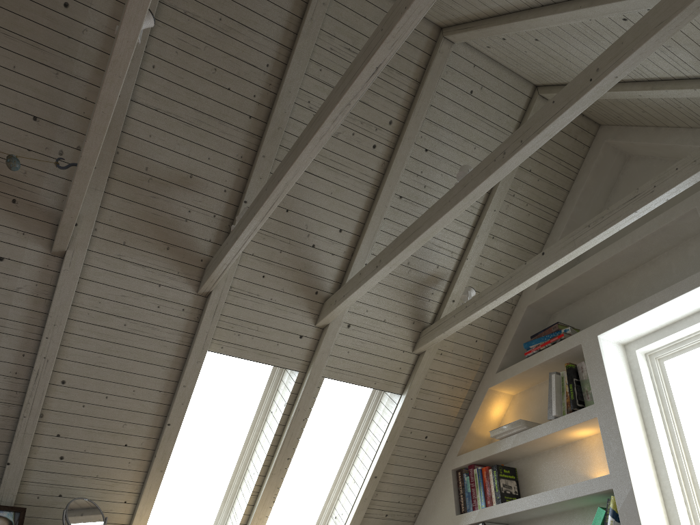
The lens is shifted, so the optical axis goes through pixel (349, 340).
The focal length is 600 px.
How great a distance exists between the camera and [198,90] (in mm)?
2387

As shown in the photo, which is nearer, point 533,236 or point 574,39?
point 574,39

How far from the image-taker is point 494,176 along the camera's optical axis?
2.05m

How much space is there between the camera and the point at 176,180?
2478mm

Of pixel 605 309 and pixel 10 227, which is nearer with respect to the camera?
pixel 10 227

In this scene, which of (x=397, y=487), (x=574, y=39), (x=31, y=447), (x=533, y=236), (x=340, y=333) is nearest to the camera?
(x=574, y=39)

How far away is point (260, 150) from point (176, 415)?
4.15 ft

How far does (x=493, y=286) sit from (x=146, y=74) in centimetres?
172

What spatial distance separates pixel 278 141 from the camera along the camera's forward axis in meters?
2.54

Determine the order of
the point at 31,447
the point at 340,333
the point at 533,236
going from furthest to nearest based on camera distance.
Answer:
the point at 533,236 → the point at 340,333 → the point at 31,447

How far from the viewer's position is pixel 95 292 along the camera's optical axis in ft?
8.26

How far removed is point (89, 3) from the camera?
2.15 meters

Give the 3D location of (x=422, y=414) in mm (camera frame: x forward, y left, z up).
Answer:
(3447, -417, -424)

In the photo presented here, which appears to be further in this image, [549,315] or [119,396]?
[549,315]

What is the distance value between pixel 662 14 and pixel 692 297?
1378 mm

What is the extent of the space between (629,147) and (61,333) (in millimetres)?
2862

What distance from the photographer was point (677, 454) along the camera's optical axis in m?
2.72

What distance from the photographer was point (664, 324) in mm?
2804

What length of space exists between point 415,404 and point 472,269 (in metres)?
0.82

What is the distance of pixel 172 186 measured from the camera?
2.48m

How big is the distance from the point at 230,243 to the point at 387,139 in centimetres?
92

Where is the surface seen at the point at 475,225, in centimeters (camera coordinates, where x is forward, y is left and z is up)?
(311, -65, 60)

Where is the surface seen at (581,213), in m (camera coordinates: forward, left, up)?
(3.25, -1.25, 0.69)
